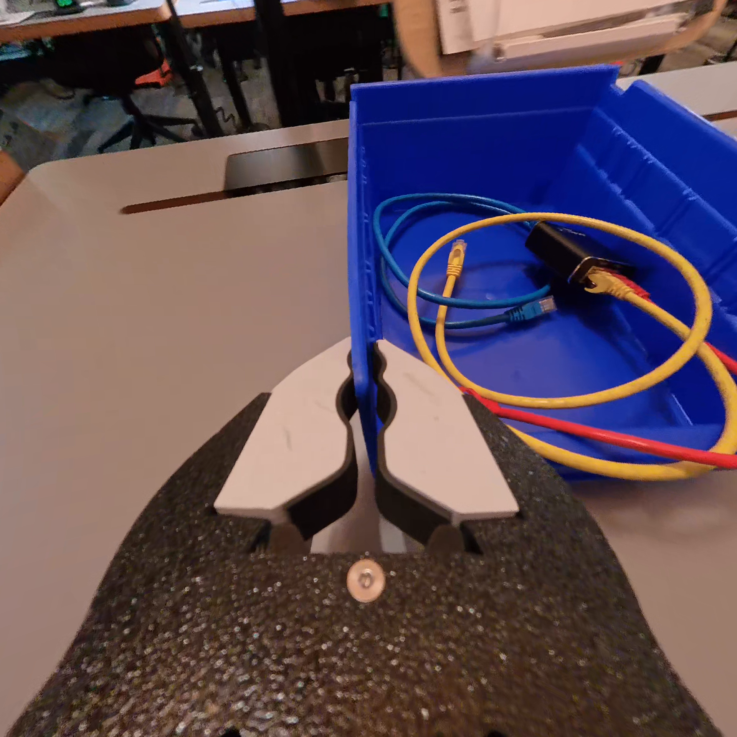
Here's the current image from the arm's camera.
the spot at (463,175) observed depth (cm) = 30
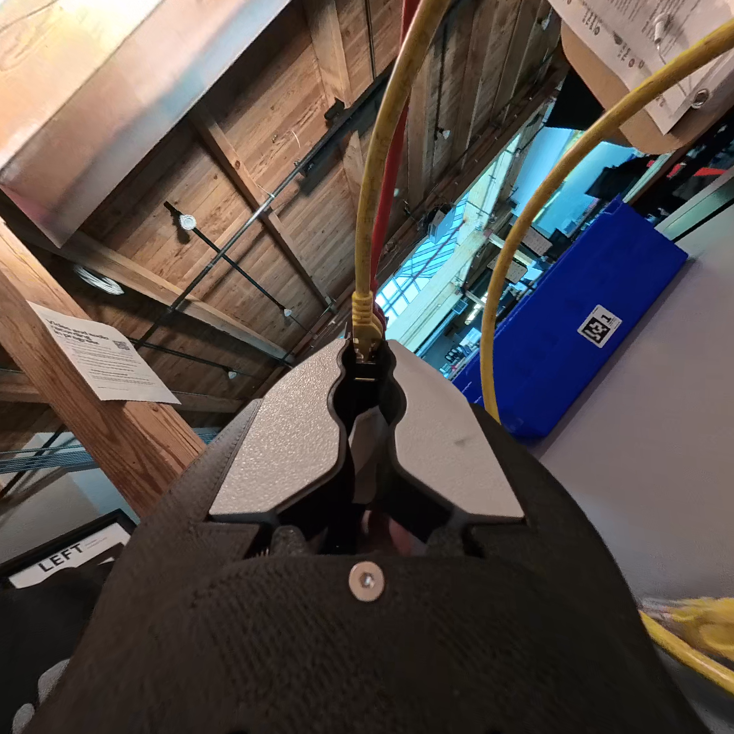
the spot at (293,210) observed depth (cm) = 365
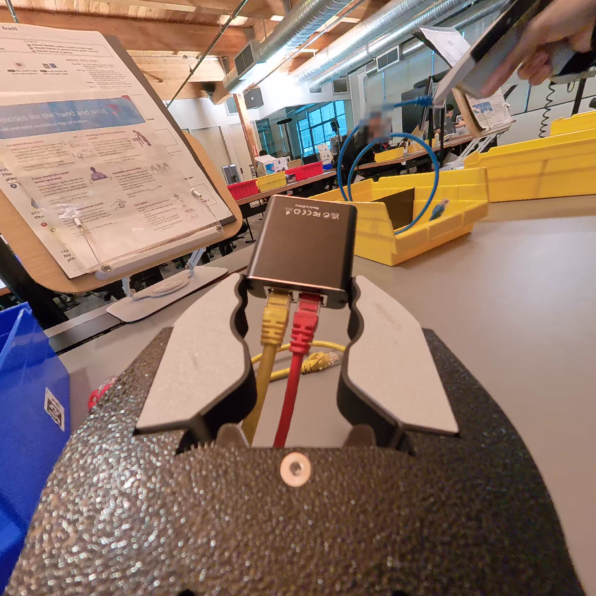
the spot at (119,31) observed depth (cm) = 390
